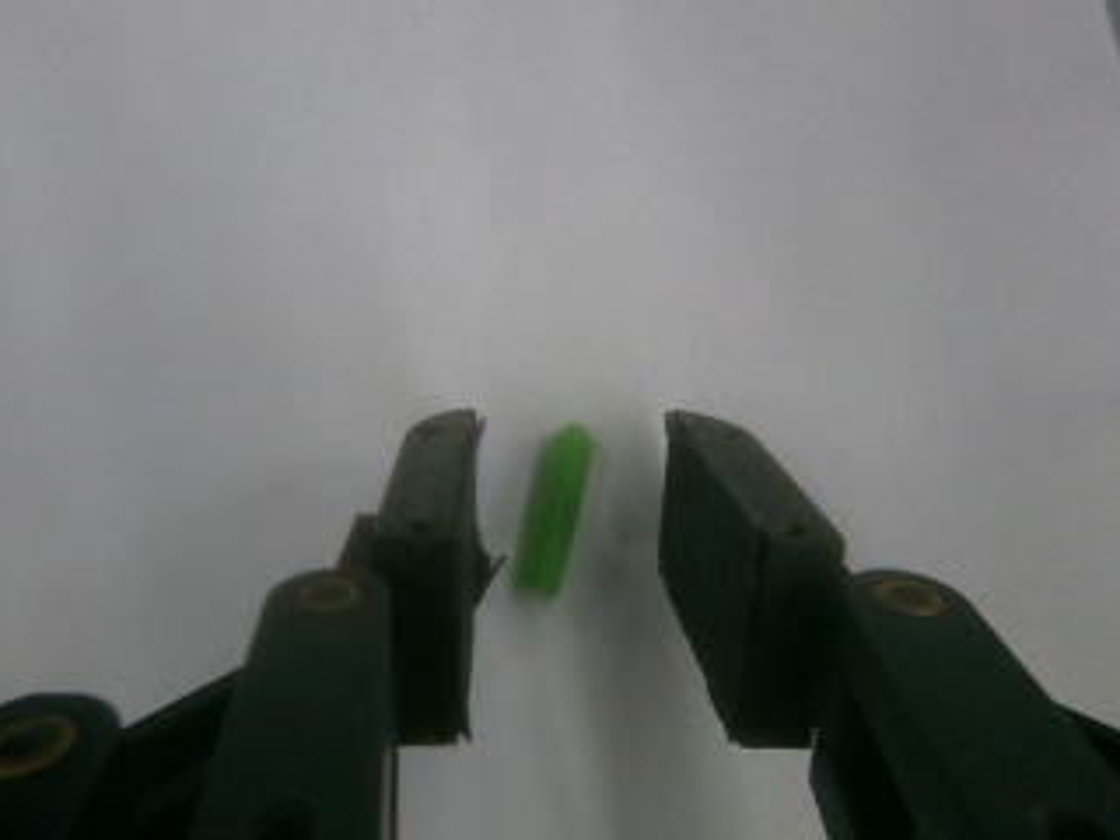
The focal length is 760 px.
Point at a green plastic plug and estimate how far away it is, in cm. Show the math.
Position in the image: (554, 512)
Edges: (535, 591), (573, 424)
Span in the image = √((573 − 535)² + (591 − 424)²) = 171 px
Real span ≈ 2.6 cm
Depth = focal length × real span ÷ span in the image = 760 × 2.6 ÷ 171 = 11.6 cm
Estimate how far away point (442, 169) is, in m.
0.122
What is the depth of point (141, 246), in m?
0.123
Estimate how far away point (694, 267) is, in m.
0.120
